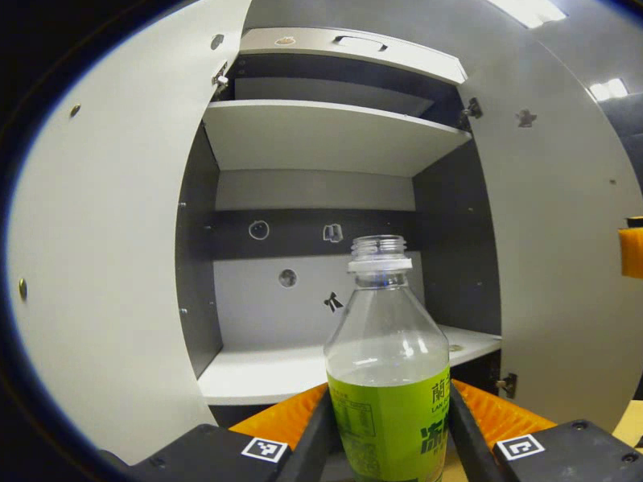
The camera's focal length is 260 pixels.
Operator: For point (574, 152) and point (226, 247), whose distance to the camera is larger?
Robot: Point (226, 247).
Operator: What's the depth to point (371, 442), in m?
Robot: About 0.08 m.
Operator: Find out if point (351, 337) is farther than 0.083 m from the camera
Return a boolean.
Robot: True
